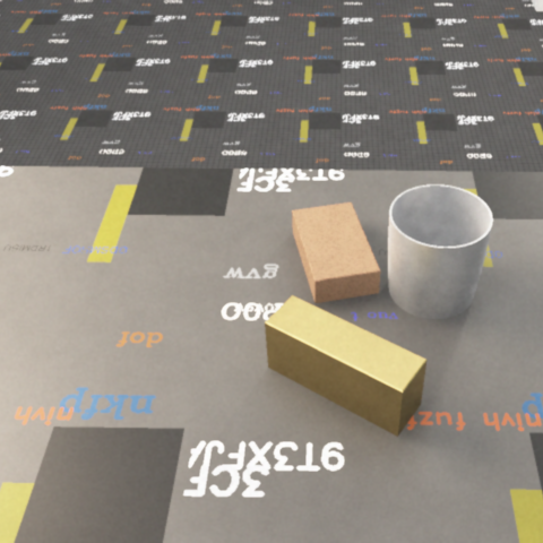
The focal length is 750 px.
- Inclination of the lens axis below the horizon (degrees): 42°
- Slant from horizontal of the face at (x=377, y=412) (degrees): 90°
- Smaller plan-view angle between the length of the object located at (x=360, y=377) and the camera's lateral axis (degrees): 37°
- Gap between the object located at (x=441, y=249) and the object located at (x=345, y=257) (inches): 0.3in
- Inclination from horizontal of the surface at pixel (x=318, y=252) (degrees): 0°
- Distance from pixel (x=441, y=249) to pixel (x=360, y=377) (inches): 5.0in
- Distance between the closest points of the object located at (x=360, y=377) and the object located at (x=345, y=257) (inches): 1.9in
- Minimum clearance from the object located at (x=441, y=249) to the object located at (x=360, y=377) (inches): 3.2in
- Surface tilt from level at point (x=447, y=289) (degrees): 87°
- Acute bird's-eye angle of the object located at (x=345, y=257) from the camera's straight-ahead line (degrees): 7°
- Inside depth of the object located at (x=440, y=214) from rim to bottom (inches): 3.3in
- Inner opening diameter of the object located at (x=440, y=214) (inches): 3.3in
